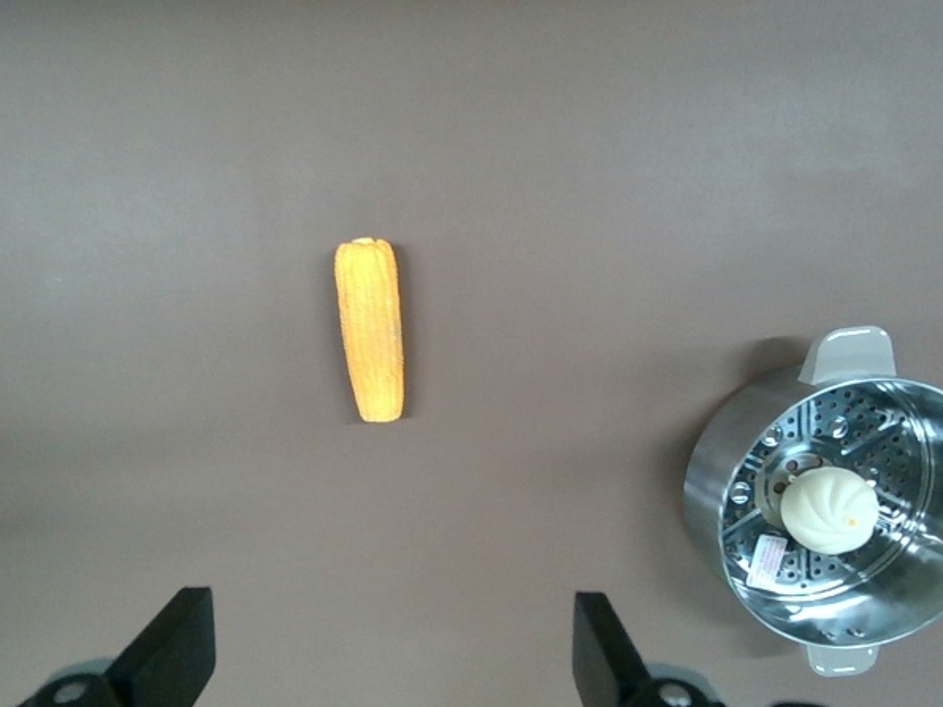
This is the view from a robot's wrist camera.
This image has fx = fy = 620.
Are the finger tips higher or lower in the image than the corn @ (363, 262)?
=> lower
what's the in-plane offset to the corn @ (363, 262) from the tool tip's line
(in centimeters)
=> left 4.7; up 11.7
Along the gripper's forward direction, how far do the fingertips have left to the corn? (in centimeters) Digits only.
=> 34.1
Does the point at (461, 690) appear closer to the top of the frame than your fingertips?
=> no
